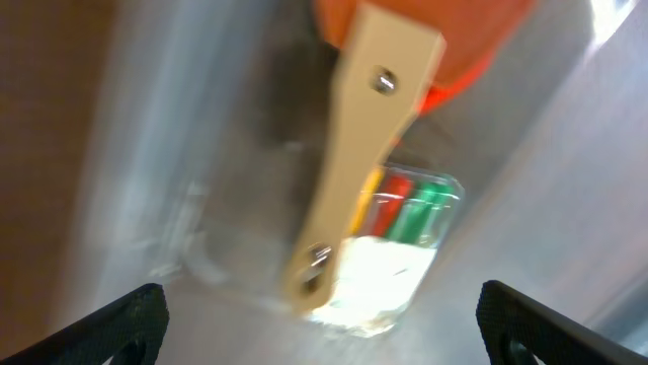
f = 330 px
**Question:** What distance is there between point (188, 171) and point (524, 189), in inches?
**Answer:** about 7.9 in

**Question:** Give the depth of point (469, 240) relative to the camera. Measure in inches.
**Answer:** about 8.5 in

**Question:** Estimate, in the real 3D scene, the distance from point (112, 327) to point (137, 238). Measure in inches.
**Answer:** about 5.3 in

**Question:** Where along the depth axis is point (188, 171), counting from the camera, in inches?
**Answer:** about 7.0 in

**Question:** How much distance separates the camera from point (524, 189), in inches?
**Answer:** about 8.0 in

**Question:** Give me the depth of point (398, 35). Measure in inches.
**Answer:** about 4.7 in

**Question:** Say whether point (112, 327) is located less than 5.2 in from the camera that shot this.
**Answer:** yes

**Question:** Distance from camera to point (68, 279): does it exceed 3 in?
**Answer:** yes

